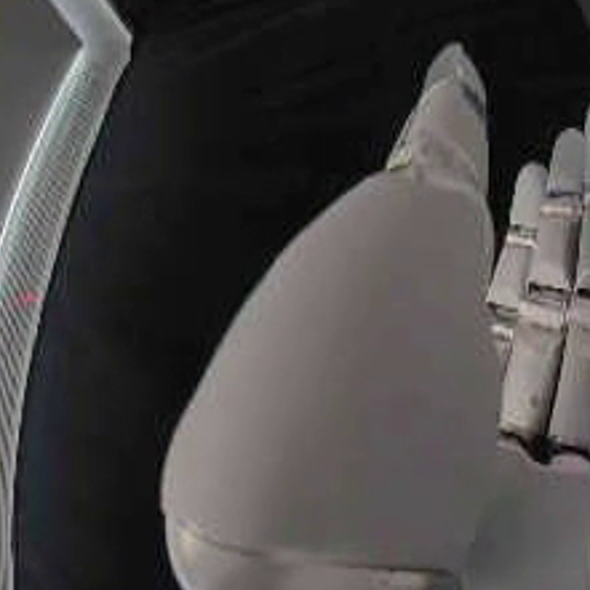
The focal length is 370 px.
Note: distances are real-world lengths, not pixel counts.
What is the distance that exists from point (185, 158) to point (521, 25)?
39.33 inches

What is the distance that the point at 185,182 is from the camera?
105.0 cm

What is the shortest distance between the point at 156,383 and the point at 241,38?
36.96 inches

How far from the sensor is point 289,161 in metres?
0.871

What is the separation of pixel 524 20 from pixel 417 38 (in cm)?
28.7

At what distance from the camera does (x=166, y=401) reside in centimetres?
85.2

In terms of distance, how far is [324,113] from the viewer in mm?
867

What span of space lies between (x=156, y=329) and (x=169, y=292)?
0.082 meters

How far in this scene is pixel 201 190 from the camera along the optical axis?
1.000 m

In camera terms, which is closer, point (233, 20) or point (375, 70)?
point (375, 70)

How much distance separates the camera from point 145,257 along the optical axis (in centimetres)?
104.1

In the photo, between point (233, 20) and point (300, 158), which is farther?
point (233, 20)

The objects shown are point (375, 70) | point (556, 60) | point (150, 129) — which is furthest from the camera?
point (150, 129)

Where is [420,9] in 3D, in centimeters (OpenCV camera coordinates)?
(31.4, -63.5, 83.6)

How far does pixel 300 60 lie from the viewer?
0.991m

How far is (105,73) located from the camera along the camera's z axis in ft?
4.624

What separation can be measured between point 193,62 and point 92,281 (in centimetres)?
72.0

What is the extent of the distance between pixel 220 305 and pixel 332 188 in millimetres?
328

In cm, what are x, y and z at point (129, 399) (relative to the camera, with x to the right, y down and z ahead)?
(-42.9, 21.6, 91.6)

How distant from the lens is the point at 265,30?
3.732ft

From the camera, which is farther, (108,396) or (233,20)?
(233,20)

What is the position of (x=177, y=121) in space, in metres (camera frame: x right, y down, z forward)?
(-0.422, -0.448, 1.192)

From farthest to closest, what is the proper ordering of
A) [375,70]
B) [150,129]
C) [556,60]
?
[150,129]
[375,70]
[556,60]
